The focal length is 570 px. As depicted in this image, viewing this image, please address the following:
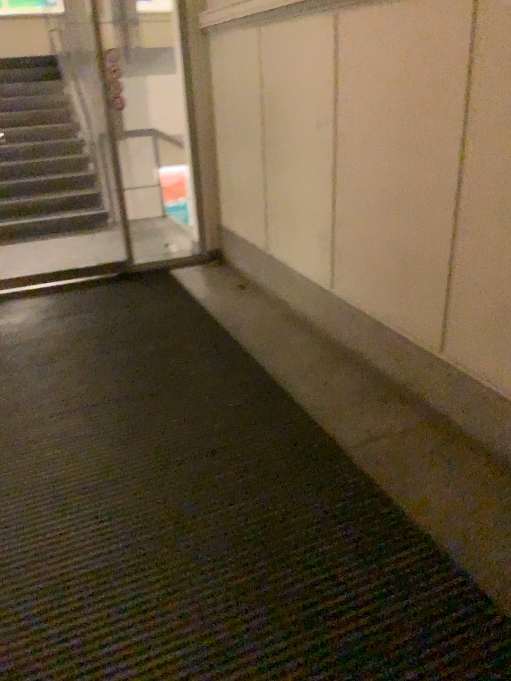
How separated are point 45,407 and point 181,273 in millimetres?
1998

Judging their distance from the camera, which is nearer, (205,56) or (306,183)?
(306,183)

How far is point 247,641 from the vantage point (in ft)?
5.20

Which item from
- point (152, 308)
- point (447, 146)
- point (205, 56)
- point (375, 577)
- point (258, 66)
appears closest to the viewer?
point (375, 577)

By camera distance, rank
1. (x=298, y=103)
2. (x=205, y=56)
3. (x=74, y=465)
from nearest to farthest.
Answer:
(x=74, y=465) < (x=298, y=103) < (x=205, y=56)

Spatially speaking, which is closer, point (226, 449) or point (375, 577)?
point (375, 577)

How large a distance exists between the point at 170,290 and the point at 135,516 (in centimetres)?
242

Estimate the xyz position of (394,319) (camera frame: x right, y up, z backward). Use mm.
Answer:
(654, 65, -2674)

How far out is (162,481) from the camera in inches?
88.3

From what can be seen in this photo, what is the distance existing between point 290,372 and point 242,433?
1.90 ft

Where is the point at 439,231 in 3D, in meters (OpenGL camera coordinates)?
(0.73, 0.40, -2.25)

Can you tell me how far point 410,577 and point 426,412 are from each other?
955 millimetres

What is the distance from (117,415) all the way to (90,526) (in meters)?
0.75

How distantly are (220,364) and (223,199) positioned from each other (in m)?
1.93

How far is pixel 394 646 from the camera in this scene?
61.0 inches

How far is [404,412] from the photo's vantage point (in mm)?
2602

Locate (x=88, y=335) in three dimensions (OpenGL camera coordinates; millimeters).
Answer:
(-1043, -13, -3576)

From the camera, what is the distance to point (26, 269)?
4660 millimetres

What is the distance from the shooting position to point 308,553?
73.3 inches

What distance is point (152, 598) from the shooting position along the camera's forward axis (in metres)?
1.74

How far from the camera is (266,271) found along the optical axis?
4.02 meters

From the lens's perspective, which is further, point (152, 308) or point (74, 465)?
point (152, 308)

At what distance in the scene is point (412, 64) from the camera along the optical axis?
86.4 inches
